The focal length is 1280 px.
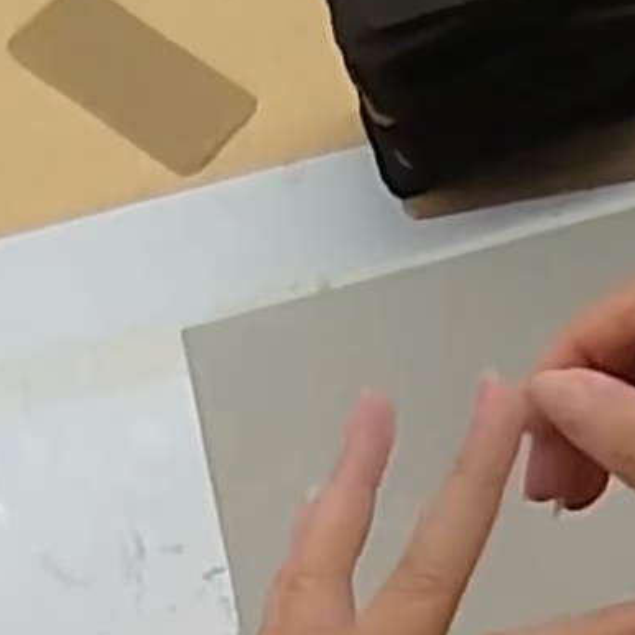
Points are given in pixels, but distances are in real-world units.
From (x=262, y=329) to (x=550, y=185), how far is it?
0.194 metres

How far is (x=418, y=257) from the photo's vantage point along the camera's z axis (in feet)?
2.525

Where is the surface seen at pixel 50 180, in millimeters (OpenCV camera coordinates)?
(-167, -87, 825)

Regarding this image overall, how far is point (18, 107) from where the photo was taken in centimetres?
84.1

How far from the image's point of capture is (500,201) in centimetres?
75.9

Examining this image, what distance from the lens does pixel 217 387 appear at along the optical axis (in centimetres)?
75.7

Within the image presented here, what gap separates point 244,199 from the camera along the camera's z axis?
794 mm

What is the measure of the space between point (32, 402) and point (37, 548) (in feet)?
0.277

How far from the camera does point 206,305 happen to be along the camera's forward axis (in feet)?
2.542

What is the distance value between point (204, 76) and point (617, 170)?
0.270 meters

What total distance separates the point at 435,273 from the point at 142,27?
26.2 cm

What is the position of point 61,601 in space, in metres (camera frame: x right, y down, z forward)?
(-0.139, 0.155, 0.729)

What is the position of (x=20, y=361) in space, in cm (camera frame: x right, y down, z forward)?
(-17.3, 2.5, 77.5)

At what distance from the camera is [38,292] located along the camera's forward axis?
79.5 cm

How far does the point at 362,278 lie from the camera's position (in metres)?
0.758

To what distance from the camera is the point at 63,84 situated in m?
0.845

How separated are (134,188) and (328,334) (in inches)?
6.43

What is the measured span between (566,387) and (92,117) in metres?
0.584
